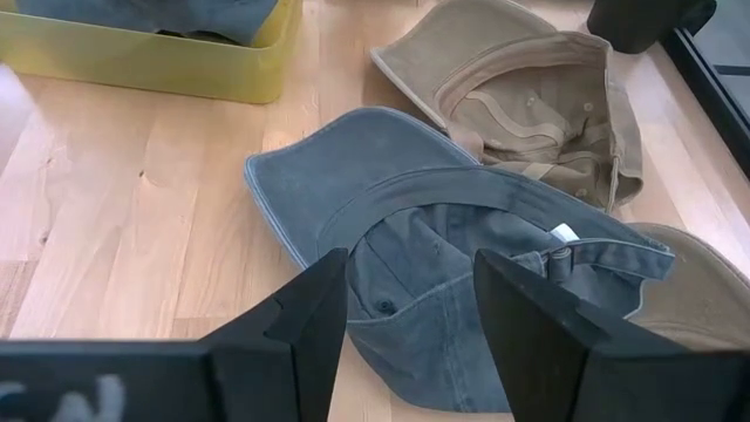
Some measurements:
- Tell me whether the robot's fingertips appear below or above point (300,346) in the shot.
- Above.
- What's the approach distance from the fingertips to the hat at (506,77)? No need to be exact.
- 31 cm.
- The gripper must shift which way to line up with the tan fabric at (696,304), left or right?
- Right.
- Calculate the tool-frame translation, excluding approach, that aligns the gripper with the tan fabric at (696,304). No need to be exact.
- Right by 22 cm, down by 10 cm.
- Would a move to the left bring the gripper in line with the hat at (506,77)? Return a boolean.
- False
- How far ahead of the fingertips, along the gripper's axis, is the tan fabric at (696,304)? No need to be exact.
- 13 cm.
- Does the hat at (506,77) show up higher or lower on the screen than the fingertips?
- Higher.
